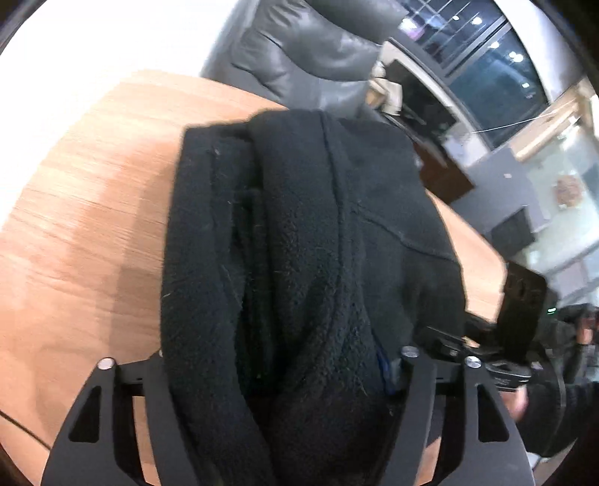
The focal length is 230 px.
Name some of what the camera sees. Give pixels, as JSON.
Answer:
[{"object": "black fleece garment", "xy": [300, 232]}, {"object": "tabletop", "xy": [94, 224]}]

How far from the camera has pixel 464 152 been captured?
1618 millimetres

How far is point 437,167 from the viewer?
1.358m

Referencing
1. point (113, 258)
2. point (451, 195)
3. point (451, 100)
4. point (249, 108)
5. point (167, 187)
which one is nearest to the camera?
point (113, 258)

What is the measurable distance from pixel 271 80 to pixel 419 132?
3.842 feet

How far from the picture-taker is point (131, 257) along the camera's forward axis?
17.1 cm

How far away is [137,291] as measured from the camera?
0.163m

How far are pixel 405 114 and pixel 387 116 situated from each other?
19.8 centimetres

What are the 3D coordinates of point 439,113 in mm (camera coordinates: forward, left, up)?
(1082, -975, 883)

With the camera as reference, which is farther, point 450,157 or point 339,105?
point 450,157

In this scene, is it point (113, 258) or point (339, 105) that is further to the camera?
point (339, 105)

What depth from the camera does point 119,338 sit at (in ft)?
0.459

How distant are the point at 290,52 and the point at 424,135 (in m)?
1.189

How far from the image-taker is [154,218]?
195mm

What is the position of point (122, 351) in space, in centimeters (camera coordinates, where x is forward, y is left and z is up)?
(13.6, 14.1, -8.8)

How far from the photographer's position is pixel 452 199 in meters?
1.706

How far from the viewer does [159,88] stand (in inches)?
10.47

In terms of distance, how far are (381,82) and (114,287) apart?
1.448m
